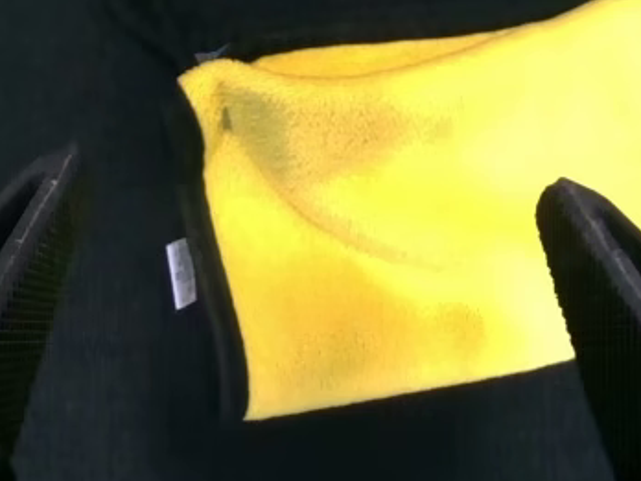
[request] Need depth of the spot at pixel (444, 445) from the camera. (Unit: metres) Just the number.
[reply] 0.242
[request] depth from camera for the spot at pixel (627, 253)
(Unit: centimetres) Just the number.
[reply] 10.5
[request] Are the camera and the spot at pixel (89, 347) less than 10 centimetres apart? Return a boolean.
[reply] False
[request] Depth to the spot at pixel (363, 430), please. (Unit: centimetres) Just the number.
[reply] 23.2
